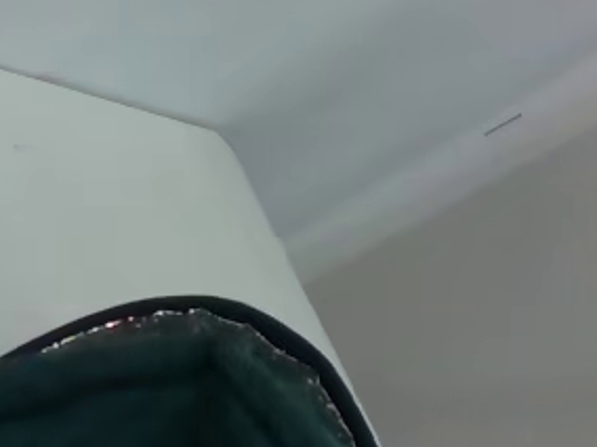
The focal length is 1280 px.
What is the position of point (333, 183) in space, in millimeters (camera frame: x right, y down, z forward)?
(32, -37, 1204)

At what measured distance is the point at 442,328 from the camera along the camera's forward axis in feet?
5.122

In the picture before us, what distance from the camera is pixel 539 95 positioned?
1241 mm

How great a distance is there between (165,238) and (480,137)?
2.041 feet

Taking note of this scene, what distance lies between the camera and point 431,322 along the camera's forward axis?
1.564 metres

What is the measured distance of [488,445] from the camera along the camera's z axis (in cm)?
155.0

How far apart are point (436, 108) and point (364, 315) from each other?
1.705 feet

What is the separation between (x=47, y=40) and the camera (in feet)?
2.089

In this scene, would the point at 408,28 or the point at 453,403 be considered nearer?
the point at 408,28

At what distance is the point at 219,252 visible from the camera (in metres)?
0.792

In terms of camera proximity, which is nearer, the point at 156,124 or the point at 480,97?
the point at 156,124

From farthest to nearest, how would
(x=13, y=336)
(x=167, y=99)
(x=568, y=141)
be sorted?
(x=568, y=141), (x=167, y=99), (x=13, y=336)

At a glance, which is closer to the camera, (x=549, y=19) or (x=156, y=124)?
(x=156, y=124)

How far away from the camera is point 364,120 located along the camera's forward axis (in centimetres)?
105.4

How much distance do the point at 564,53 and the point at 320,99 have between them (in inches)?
11.30

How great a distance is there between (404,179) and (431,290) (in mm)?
283

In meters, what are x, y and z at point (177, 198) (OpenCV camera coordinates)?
(-0.073, -0.016, 0.774)

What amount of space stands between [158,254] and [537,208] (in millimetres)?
883

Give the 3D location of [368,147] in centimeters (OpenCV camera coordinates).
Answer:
(6.1, -6.6, 114.0)

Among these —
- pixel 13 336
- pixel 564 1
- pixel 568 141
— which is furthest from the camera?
pixel 568 141

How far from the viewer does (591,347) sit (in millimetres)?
1516

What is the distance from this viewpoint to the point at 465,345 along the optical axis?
5.101 ft

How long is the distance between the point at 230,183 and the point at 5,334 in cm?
36.7
